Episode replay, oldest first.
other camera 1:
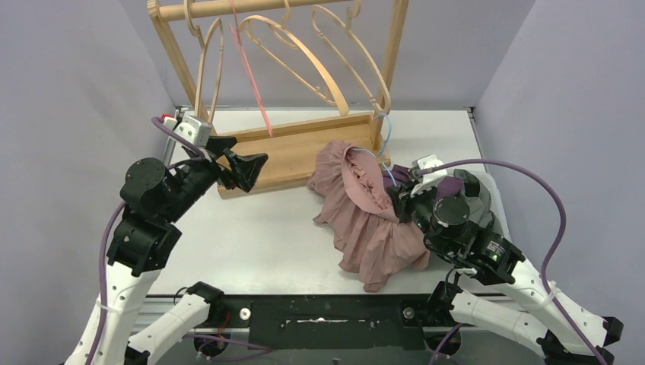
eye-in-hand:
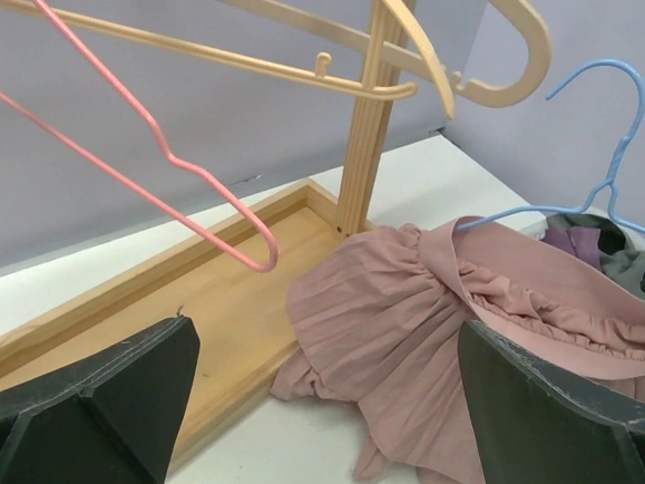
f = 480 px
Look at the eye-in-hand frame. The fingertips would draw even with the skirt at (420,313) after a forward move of 16.1 cm.
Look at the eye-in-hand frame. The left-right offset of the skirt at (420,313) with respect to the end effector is 7.4 cm to the right.
